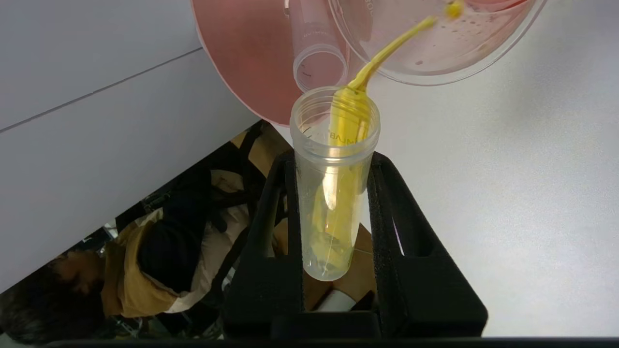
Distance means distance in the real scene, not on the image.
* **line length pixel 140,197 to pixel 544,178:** 26 inches
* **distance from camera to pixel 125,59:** 13 inches
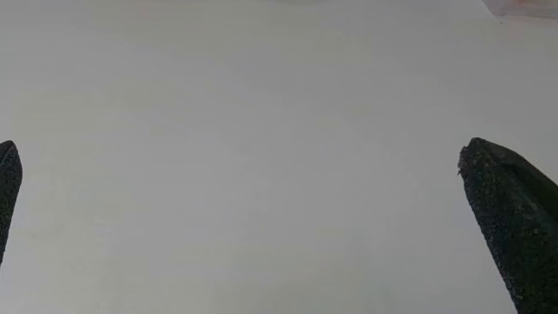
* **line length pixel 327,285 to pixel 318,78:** 6 inches
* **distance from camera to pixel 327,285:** 10 inches
